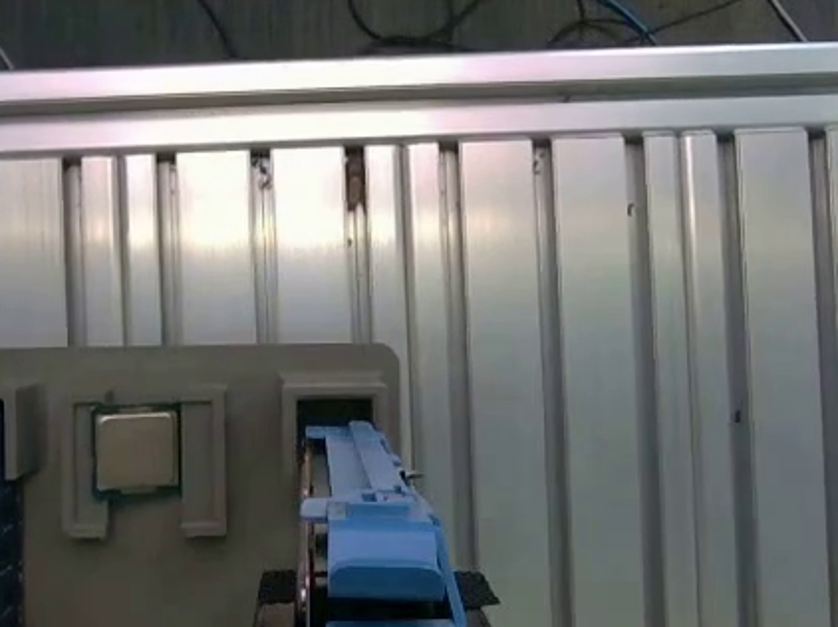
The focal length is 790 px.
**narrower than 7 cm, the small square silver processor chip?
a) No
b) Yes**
b) Yes

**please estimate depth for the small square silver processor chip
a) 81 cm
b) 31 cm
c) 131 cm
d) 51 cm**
b) 31 cm

